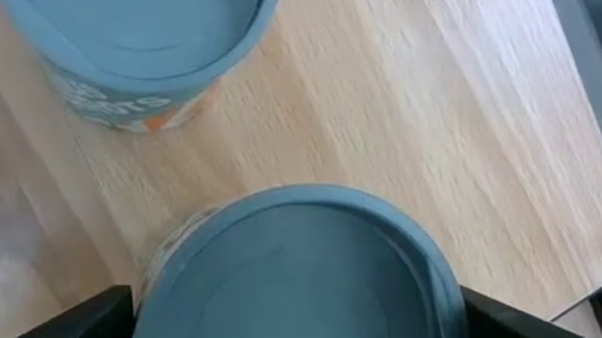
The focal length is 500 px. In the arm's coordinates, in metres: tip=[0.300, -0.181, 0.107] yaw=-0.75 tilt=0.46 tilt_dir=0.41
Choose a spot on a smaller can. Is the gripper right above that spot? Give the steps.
Smaller can: pixel (130, 21)
Going straight down, the gripper lands at: (298, 313)
Error right in the picture ≈ -0.037 m
Error up in the picture ≈ 0.064 m
Picture right, in the arm's axes = (cos(yaw), sin(yaw)) = (cos(-0.75), sin(-0.75)) = (0.732, -0.682)
Picture up, in the arm's axes = (-sin(yaw), cos(yaw)) = (0.682, 0.732)
Move = error right × picture right + error up × picture up = -0.037 × (0.732, -0.682) + 0.064 × (0.682, 0.732) = (0.017, 0.072) m
New position = tip + move = (0.300, -0.181) + (0.017, 0.072) = (0.317, -0.109) m
Distance to move = √(0.017² + 0.072²) = 0.074 m
Lined up (within 0.02 m)? 0.074 ≥ 0.02, so no
